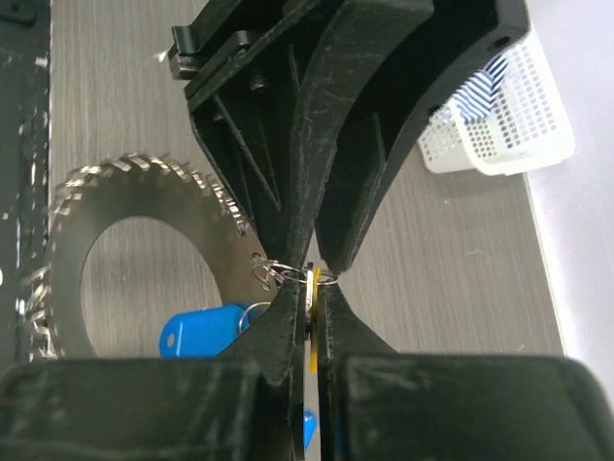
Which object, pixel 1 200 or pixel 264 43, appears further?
pixel 1 200

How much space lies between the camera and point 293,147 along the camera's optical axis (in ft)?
0.42

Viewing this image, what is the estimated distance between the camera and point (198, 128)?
0.16 m

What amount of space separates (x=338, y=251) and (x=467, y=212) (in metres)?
0.51

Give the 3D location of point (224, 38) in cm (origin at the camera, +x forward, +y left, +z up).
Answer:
(14.1, 2.7, 6.4)

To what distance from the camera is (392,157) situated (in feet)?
0.50

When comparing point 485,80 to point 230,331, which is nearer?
point 230,331

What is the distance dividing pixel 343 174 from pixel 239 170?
0.04 metres

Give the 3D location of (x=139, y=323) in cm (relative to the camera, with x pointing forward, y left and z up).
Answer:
(37.6, 14.8, -8.2)

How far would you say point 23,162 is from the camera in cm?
36.3

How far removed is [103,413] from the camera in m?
0.03

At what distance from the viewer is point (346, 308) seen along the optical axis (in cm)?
10.7

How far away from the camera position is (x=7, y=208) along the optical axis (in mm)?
348

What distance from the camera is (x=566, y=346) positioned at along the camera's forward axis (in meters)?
0.67

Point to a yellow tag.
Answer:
(314,305)

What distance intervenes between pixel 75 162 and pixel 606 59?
756mm

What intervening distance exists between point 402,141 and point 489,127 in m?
0.63

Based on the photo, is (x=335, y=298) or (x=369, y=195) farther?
(x=369, y=195)
